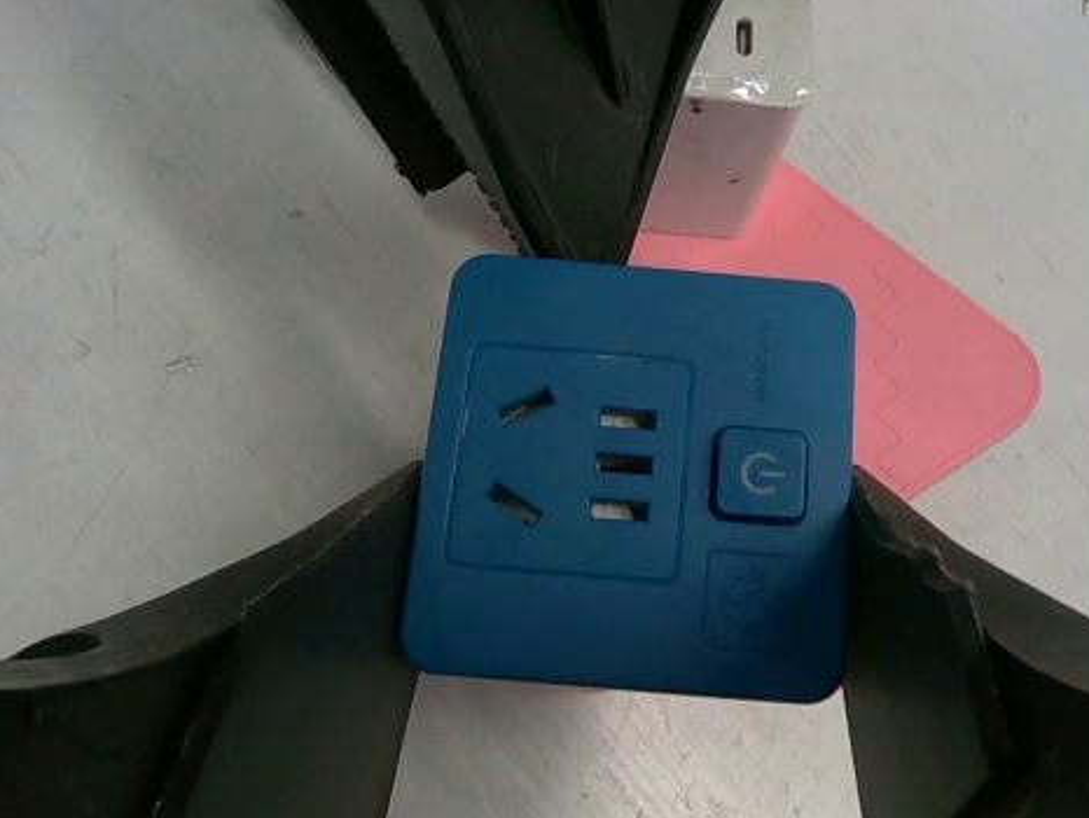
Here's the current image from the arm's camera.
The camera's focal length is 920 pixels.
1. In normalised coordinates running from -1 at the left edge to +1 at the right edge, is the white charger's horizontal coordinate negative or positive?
positive
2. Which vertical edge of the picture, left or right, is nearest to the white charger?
right
